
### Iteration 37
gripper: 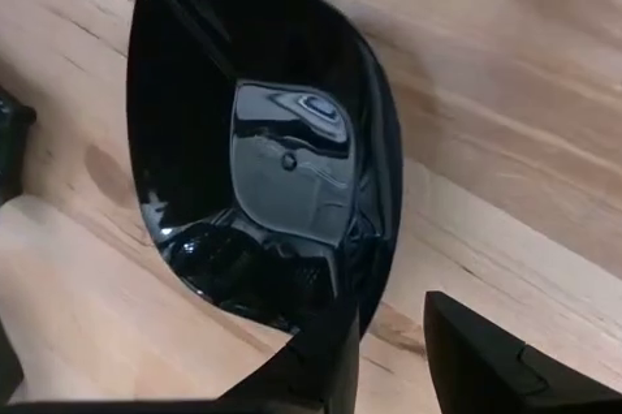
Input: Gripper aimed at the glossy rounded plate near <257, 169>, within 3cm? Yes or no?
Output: no

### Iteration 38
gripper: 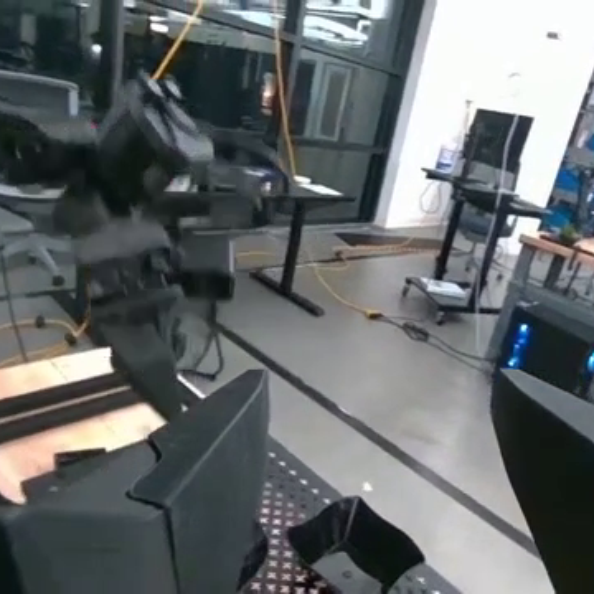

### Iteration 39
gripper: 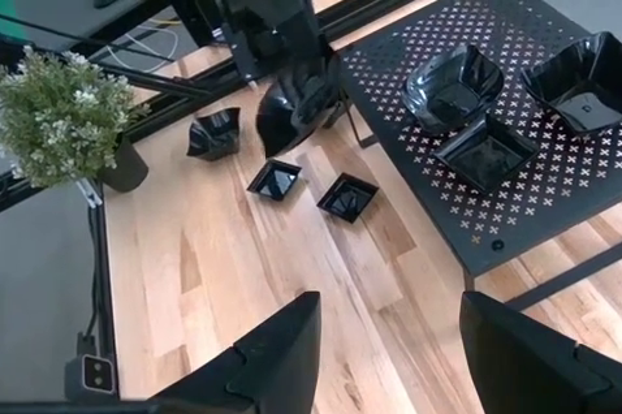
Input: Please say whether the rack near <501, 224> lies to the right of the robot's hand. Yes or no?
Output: yes
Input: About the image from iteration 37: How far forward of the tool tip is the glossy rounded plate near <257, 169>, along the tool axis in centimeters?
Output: 3.2cm
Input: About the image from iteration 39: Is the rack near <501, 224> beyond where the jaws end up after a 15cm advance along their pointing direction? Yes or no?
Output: yes
